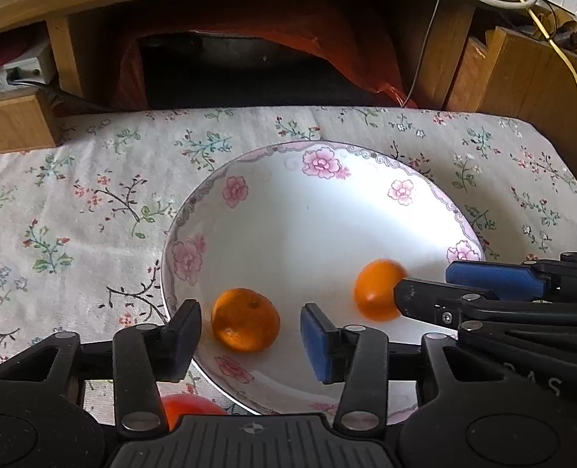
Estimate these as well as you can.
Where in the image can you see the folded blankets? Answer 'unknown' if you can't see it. unknown
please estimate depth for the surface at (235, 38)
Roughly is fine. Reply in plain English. Roughly 34 cm from the viewpoint.
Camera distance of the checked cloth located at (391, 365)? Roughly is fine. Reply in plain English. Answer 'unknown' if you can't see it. unknown
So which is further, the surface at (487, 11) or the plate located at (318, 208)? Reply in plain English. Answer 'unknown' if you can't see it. My answer is the surface at (487, 11).
